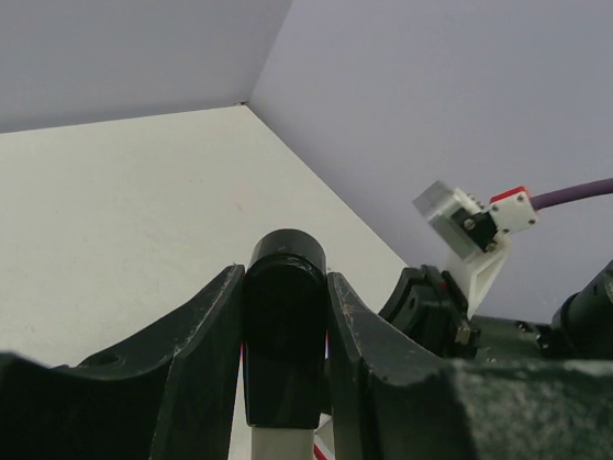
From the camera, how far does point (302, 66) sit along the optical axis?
2.903 feet

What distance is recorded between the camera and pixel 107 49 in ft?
2.110

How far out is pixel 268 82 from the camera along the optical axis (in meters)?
0.949

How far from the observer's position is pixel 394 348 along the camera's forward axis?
0.081m

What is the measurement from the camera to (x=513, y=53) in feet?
2.165

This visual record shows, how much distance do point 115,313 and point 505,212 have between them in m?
0.439

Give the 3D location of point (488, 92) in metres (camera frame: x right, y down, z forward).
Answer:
(0.293, -0.221, 0.696)

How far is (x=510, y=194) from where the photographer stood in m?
0.222

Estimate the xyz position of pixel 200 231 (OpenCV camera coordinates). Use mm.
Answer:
(-159, 2, 647)

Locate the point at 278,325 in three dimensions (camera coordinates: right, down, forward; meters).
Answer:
(-0.006, 0.021, 0.094)

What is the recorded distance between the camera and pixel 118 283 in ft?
1.721

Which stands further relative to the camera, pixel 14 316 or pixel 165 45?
pixel 165 45

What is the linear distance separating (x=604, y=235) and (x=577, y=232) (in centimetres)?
3.6

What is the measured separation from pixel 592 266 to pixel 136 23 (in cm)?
80.1

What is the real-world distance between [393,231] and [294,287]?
0.763 m

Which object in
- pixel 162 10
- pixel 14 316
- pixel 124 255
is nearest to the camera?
pixel 14 316

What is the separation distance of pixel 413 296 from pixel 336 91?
0.677 metres

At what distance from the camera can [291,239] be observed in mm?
141

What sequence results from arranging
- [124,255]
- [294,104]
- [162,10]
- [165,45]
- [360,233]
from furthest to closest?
1. [294,104]
2. [360,233]
3. [165,45]
4. [162,10]
5. [124,255]

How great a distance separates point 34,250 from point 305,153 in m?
0.577

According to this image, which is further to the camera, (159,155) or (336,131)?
(336,131)

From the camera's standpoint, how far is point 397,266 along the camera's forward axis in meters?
0.813

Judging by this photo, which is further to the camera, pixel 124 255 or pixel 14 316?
pixel 124 255
